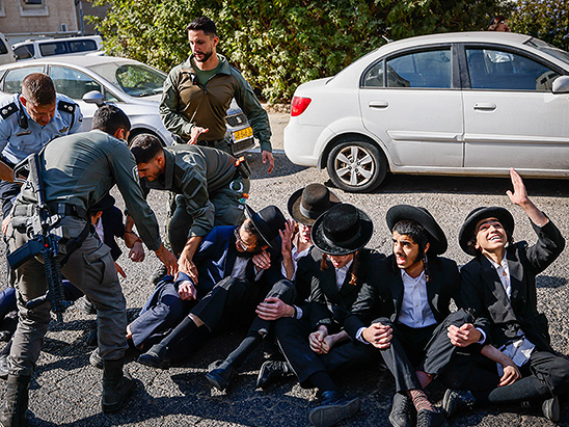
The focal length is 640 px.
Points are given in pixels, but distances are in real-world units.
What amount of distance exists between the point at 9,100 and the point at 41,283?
1.59 m

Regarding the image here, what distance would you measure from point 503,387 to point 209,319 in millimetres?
1784

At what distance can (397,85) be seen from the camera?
7316mm

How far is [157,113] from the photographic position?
28.5 ft

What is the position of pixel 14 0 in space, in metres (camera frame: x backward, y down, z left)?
(-30.52, -10.17, 12.92)

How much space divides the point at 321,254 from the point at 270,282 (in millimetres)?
435

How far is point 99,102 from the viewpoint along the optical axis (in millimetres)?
8858

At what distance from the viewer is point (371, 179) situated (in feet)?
24.7

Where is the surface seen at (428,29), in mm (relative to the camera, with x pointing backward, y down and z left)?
(-10802, -3085, -2414)

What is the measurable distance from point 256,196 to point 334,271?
3.68 m

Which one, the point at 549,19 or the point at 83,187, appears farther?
the point at 549,19

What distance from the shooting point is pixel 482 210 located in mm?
3859

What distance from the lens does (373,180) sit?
7500 mm

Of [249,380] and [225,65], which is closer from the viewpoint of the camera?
[249,380]

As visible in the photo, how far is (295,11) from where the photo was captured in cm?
1117

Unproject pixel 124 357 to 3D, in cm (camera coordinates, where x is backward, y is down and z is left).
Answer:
(-369, 83, 92)

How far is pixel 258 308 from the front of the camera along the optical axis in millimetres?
3969

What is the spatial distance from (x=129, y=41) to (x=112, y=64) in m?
4.43

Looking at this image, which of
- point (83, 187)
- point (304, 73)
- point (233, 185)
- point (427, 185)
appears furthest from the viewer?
point (304, 73)

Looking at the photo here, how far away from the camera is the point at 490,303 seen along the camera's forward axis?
3.76 m

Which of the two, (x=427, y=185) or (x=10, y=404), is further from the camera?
(x=427, y=185)

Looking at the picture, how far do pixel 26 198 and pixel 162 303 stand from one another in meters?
1.19

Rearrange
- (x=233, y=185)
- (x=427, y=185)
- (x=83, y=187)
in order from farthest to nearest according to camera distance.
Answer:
(x=427, y=185), (x=233, y=185), (x=83, y=187)
